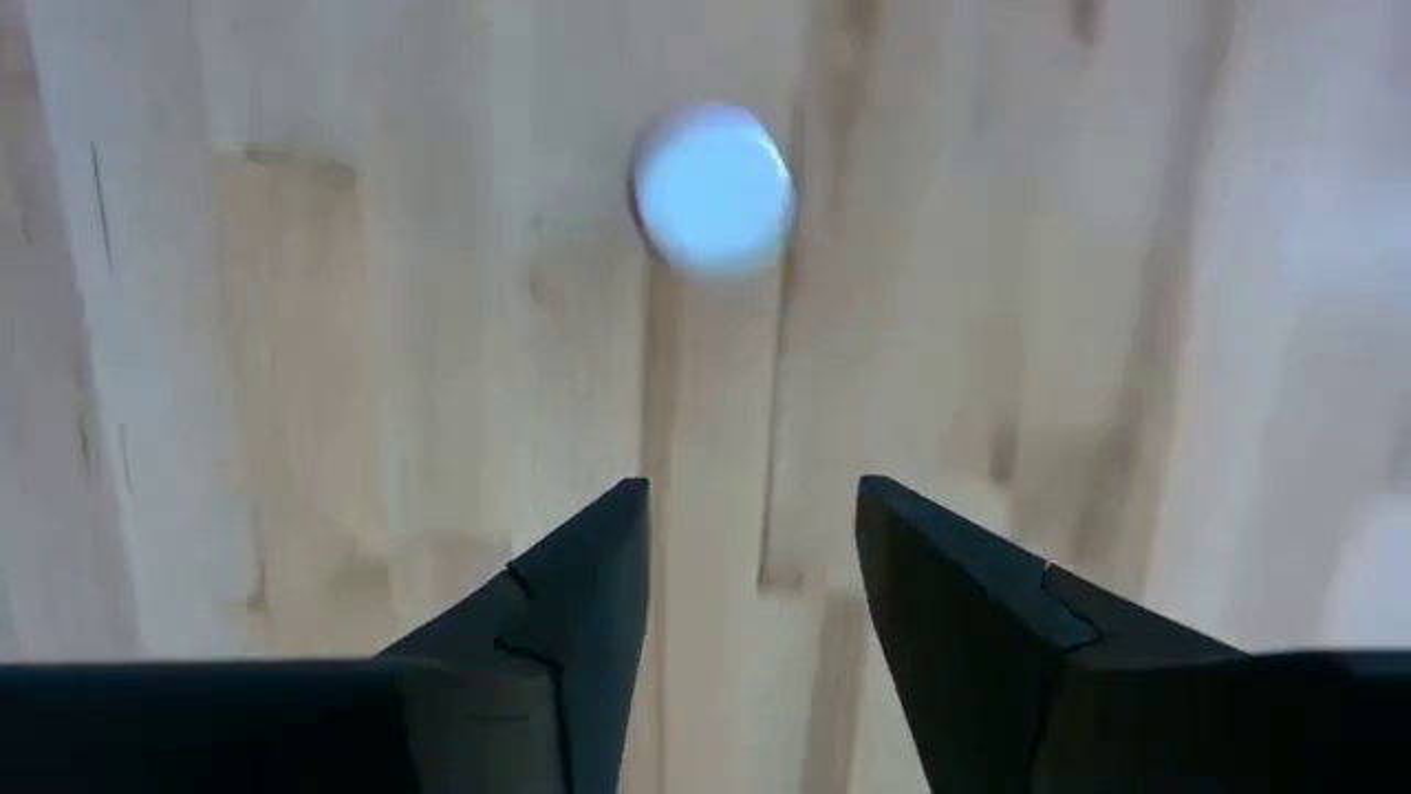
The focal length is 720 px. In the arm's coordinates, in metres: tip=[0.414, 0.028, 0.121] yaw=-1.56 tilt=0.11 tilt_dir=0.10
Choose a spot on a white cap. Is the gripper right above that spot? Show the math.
White cap: at (711, 188)
Spot straight below the gripper: (737, 351)
Offset right in the picture ~ -0.009 m
Offset up in the picture ~ 0.048 m
Picture right, in the arm's axes = (cos(yaw), sin(yaw)) = (cos(-1.56), sin(-1.56)) = (0.011, -1.000)
Picture up, in the arm's axes = (-sin(yaw), cos(yaw)) = (1.000, 0.011)
Move = offset right * picture right + offset up * picture up = -0.009 * (0.011, -1.000) + 0.048 * (1.000, 0.011) = (0.048, 0.010) m
Goal = tip + move = (0.414, 0.028) + (0.048, 0.010) = (0.462, 0.038) m
Distance to move = sqrt(0.048**2 + 0.010**2) = 0.049 m
Lined up (within 0.02 m)? 0.049 >= 0.02, so no
